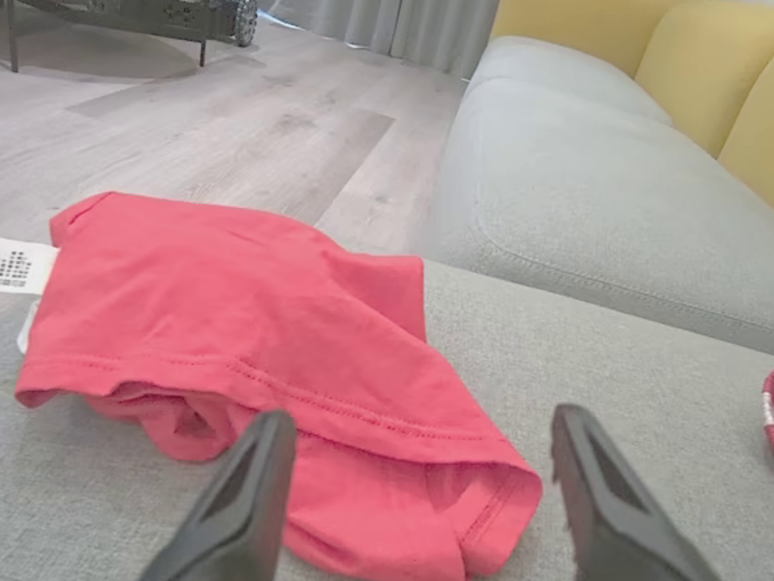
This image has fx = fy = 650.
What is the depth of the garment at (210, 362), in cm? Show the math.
Physical size: about 21.0 cm
Edge pixels: (38, 309), (524, 461)
Apparent size = sqrt((524 - 38)^2 + (461 - 309)^2) = 509 px
Distance = focal length * physical size / apparent size = 650 * 21.0 / 509 = 26.8 cm
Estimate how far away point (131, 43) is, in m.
2.162
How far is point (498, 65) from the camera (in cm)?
169.9
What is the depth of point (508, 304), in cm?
45.0
